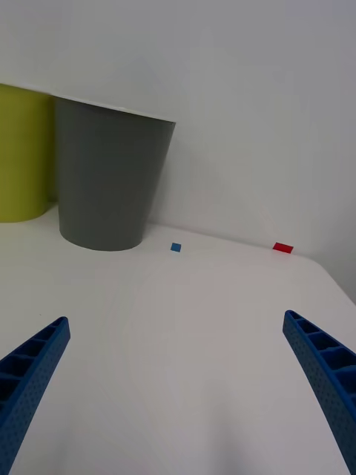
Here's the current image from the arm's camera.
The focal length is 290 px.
Operator: Not the length, the width: how wide is the matching dark gray bin located at (107,177)?
Robot: approx. 6.4 inches
